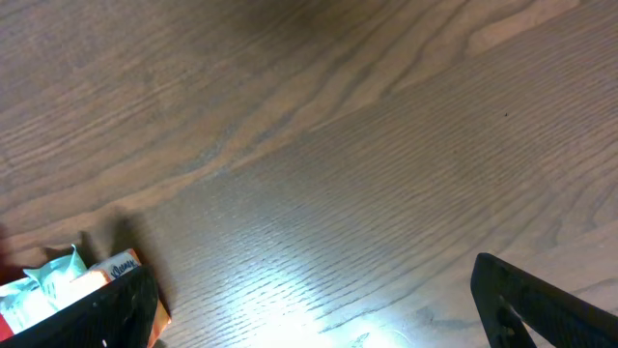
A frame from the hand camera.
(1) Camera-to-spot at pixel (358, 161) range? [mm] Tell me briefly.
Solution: Around 265 mm.
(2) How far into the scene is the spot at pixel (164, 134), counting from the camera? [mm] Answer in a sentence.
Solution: The camera is 264 mm from the spot at pixel (164, 134).
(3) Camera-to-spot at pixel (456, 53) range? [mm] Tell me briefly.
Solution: About 259 mm from the camera.
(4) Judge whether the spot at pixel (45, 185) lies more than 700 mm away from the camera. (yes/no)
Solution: no
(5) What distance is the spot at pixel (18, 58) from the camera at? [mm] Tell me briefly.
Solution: About 260 mm from the camera.
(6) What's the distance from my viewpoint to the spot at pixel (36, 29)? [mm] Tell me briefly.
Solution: Looks like 259 mm.
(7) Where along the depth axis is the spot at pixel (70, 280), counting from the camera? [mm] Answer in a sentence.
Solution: The camera is 247 mm from the spot at pixel (70, 280).
